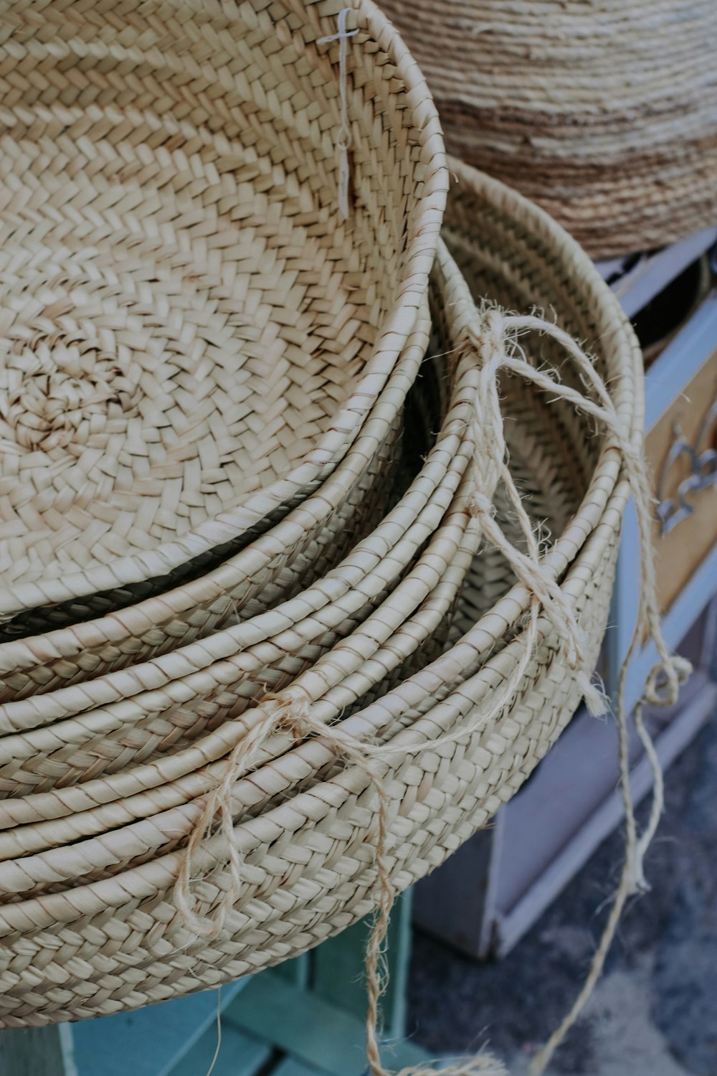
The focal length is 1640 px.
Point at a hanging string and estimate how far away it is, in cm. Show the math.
Pixel: (343, 90)
Endpoints: (341, 12), (345, 219)
Apparent size = sqrt((345 - 341)**2 + (219 - 12)**2) = 207 px
True size ~ 8.5 cm
Depth = focal length * true size / apparent size = 1640 * 8.5 / 207 = 67.3 cm
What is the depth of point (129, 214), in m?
0.744
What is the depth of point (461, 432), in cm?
60.5
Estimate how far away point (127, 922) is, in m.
0.539
